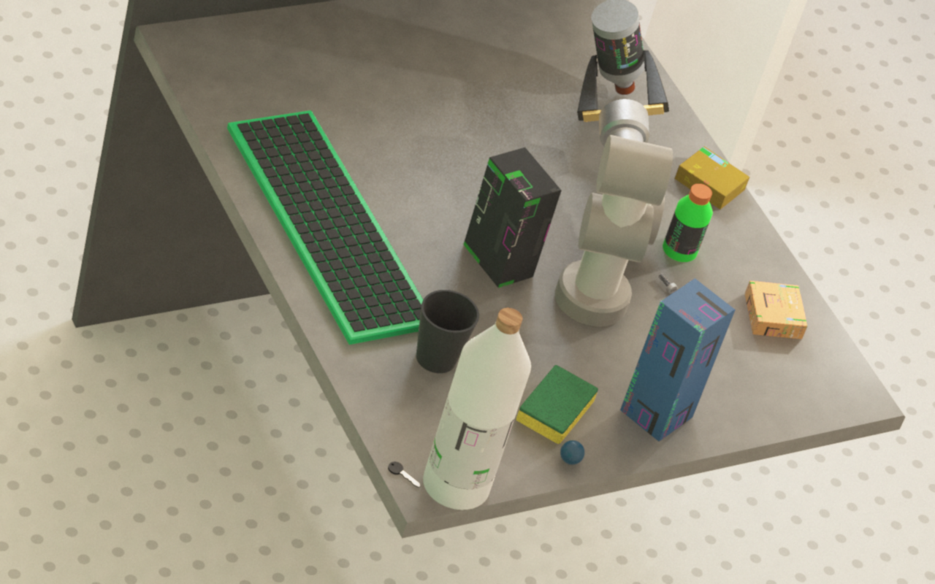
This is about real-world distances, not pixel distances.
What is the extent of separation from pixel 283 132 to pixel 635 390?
2.149ft

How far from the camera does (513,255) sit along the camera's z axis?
4.082 m

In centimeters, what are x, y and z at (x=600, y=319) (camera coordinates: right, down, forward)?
(18.2, 3.8, 409.4)

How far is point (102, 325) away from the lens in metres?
4.794

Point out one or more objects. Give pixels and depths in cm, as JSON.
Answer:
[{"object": "ball", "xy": [572, 452], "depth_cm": 389.1}, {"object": "box", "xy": [677, 359], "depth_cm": 388.4}]

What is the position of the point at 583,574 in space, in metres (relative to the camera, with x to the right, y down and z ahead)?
(0.180, 0.439, 4.640)

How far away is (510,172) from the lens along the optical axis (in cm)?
403.8

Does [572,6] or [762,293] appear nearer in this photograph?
[762,293]

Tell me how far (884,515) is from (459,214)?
1067mm

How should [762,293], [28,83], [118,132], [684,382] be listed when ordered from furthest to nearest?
1. [28,83]
2. [118,132]
3. [762,293]
4. [684,382]

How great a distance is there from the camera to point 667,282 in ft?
13.740

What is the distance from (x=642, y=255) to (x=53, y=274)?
1228 mm

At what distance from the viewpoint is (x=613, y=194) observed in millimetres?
3971

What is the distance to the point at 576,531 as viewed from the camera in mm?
4700

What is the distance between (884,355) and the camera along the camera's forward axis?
16.874 feet

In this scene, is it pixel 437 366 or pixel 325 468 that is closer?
pixel 437 366

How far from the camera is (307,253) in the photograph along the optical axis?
4.067m

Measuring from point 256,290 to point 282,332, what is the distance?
0.291ft
